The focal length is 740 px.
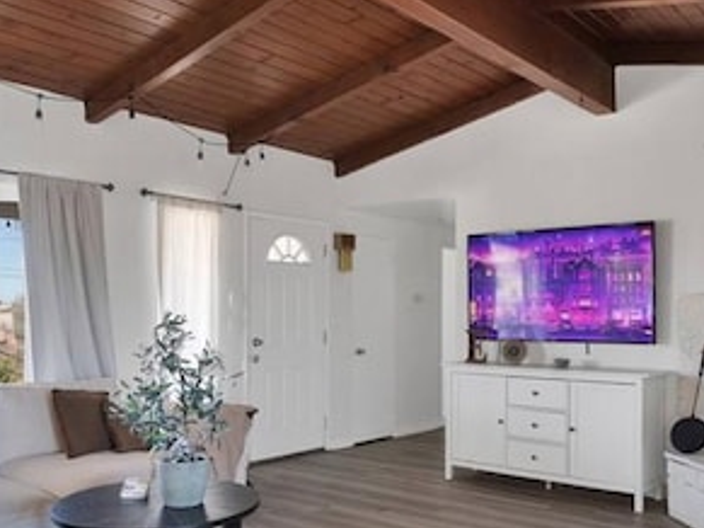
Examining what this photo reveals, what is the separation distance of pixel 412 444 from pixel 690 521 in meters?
3.04

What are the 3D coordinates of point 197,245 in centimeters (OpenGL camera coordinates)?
(-115, 13, -555)

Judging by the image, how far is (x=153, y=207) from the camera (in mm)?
5308

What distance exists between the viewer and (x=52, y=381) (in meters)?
4.46

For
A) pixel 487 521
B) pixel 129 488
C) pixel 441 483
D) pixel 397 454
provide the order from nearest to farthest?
pixel 129 488 → pixel 487 521 → pixel 441 483 → pixel 397 454

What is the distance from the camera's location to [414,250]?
760cm

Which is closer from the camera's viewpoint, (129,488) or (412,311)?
(129,488)

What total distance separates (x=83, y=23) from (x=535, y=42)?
2484mm

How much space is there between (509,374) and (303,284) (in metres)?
2.09

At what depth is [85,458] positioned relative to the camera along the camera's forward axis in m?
3.89

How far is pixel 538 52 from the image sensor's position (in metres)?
4.18

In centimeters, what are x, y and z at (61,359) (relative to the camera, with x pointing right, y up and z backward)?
(-176, -59, -452)

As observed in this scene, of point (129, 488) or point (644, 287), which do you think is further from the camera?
point (644, 287)

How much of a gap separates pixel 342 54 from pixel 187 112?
1.30 metres

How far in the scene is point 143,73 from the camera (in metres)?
4.59

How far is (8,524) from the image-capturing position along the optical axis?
3.28m

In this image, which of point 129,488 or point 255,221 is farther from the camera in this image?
point 255,221

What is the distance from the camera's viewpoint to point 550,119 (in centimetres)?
554

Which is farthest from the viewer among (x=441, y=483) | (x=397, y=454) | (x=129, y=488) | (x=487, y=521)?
(x=397, y=454)

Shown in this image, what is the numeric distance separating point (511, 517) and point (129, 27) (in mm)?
3626

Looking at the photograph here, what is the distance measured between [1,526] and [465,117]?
4309mm

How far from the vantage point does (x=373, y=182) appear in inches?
260

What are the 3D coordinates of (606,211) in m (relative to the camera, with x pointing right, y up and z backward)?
(1.79, 0.36, -5.21)
